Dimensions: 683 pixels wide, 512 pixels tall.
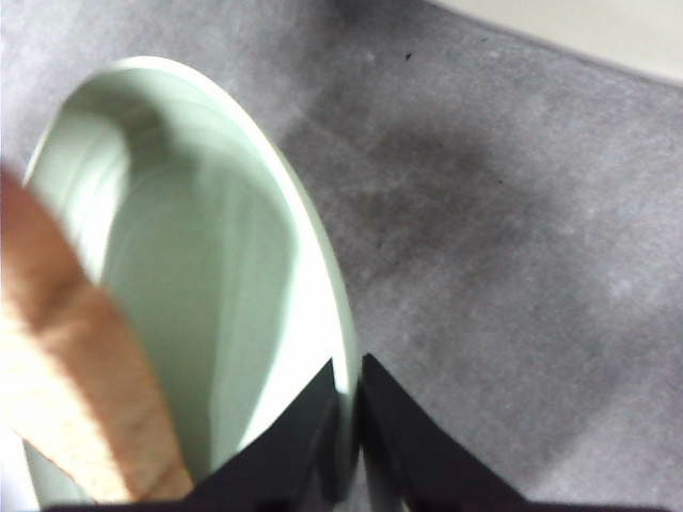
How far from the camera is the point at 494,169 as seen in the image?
208 millimetres

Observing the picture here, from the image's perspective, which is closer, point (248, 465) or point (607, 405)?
point (248, 465)

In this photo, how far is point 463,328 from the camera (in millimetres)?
201

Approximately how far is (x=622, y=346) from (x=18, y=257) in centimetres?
19.5

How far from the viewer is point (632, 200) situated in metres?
0.183

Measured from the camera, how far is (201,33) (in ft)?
1.039

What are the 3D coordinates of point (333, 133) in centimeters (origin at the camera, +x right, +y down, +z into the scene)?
(-0.9, -6.4, 25.2)

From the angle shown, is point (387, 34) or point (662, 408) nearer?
point (662, 408)

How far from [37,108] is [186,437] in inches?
13.73

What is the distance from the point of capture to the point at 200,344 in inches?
6.99

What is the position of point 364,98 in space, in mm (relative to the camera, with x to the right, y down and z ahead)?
(7, -80, 248)

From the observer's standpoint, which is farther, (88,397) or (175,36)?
(175,36)

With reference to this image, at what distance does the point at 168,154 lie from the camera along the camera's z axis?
17.6 cm

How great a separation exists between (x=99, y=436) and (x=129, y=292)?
0.229ft

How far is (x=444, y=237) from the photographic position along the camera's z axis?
0.210m

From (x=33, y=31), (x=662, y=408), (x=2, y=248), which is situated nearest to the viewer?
(x=2, y=248)

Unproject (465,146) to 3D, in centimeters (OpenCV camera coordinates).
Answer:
(5.2, -4.8, 21.5)

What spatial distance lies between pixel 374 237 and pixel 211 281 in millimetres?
80

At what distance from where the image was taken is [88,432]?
0.135m

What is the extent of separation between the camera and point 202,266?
7.05 inches

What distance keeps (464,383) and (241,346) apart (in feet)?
0.302

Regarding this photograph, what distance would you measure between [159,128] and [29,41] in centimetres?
36.1

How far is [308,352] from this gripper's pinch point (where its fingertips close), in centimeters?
1.8

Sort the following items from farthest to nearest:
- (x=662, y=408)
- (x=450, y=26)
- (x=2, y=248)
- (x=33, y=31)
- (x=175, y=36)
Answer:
(x=33, y=31) → (x=175, y=36) → (x=450, y=26) → (x=662, y=408) → (x=2, y=248)

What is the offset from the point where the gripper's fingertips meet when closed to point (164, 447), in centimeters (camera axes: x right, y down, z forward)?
(-5.6, 2.8, 2.0)

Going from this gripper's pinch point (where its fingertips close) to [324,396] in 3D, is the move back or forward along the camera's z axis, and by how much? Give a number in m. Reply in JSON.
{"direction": "back", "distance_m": 0.025}

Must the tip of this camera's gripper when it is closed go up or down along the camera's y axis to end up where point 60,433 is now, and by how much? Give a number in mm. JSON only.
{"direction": "down", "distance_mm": 22}
